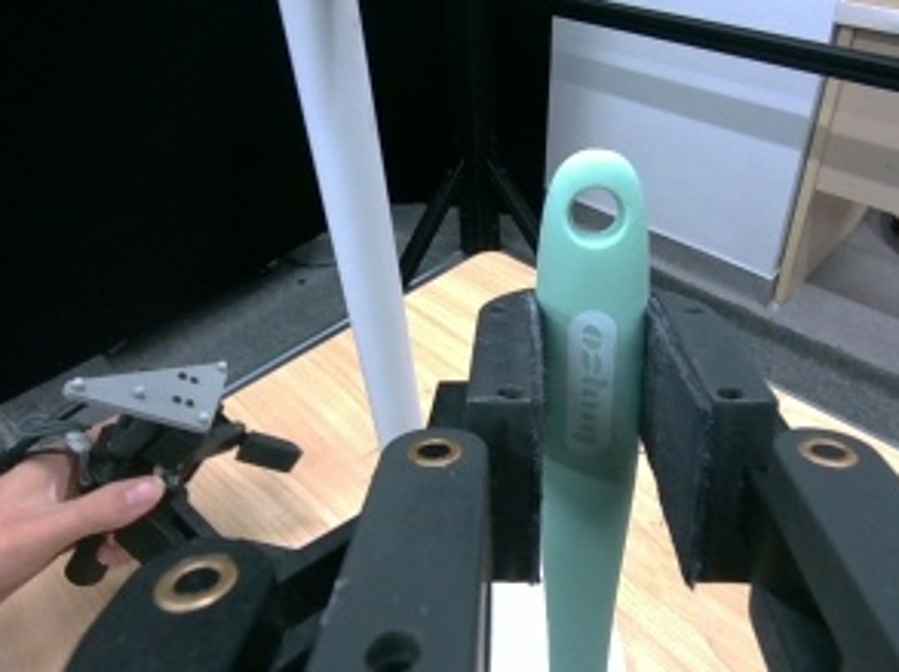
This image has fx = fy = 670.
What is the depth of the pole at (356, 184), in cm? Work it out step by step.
Real span ≈ 1.8 cm
Opposite edges: (321, 192), (384, 179)
Span in the image = √((384 − 321)² + (192 − 179)²) = 64 px
Distance = focal length × real span / span in the image = 670 × 1.8 / 64 = 18.8 cm
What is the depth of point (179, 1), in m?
1.19
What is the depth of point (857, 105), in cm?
132.3
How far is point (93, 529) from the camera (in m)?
0.36
